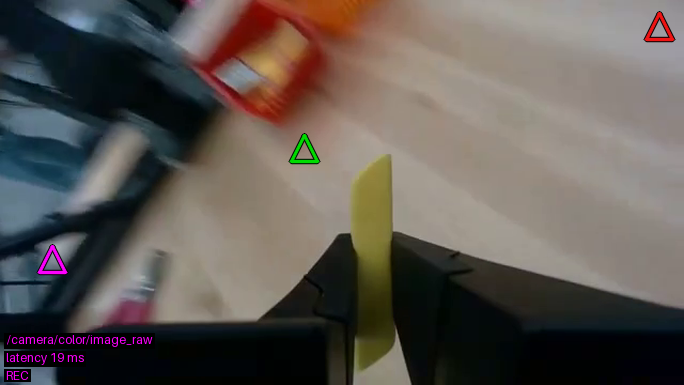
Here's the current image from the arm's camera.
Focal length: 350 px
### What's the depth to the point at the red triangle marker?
9.9 inches

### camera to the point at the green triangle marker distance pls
15.0 inches

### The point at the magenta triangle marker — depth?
22.3 inches

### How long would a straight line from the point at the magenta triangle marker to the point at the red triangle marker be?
31.8 inches

